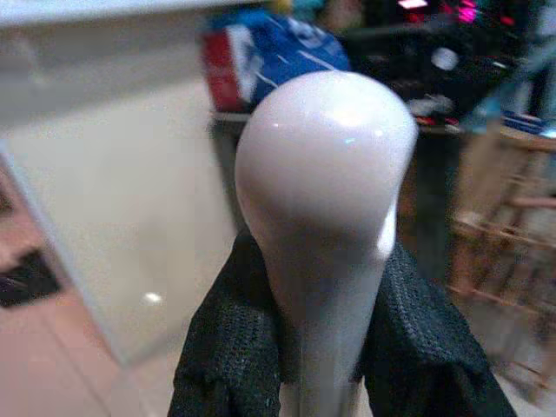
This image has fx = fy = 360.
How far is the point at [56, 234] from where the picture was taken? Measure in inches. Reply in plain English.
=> Relative to the camera, the point at [56, 234] sits at a depth of 34.4 in.
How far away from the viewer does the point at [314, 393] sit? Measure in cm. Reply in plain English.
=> In camera coordinates, the point at [314, 393] has a depth of 7.6 cm.
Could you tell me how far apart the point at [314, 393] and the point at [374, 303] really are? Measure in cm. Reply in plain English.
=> The Euclidean distance from the point at [314, 393] to the point at [374, 303] measures 2.7 cm.
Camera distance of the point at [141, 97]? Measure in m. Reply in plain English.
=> The point at [141, 97] lies at roughly 0.930 m from the camera.
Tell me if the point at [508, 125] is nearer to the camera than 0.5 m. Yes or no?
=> no
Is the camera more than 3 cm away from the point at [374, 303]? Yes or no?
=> yes
